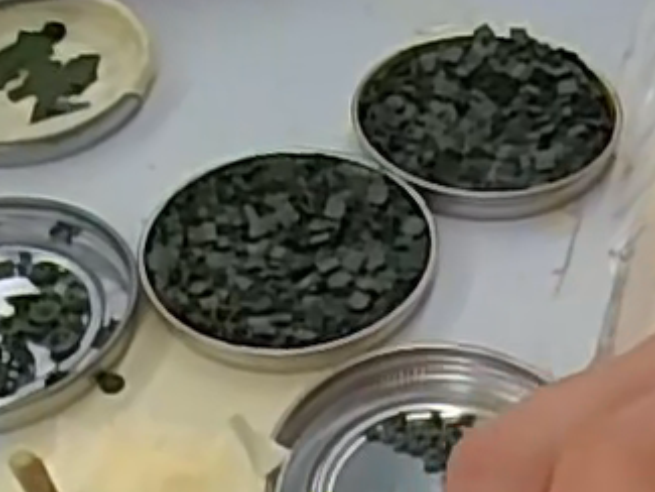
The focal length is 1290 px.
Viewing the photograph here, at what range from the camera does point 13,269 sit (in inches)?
14.21

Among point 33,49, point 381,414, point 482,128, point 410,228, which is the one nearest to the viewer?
point 381,414

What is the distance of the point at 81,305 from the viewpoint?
0.347 meters

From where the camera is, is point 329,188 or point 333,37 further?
point 333,37

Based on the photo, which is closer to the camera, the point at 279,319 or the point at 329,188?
the point at 279,319

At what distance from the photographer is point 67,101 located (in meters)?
0.415

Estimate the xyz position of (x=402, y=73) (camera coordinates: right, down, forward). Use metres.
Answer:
(0.023, -0.054, 0.406)

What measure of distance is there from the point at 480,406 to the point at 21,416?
11.4 cm

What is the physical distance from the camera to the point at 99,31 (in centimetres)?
43.9

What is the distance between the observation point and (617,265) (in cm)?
35.3

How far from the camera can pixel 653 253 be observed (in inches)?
13.85

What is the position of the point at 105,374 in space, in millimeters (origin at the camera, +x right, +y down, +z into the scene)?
(-57, 33, 331)

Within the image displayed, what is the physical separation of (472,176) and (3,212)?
13.5cm

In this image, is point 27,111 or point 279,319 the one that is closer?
point 279,319

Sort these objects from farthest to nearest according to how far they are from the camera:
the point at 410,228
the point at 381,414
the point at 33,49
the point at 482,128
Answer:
the point at 33,49, the point at 482,128, the point at 410,228, the point at 381,414

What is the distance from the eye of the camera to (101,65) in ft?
1.423

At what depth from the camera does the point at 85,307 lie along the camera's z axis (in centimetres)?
34.7

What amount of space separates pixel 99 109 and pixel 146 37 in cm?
2.8

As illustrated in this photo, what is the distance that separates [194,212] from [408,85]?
83 millimetres

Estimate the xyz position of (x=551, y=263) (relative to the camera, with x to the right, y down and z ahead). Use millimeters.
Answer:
(62, 5, 356)

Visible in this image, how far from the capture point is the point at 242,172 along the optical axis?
37.3 centimetres

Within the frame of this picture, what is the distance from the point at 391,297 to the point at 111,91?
0.131 metres
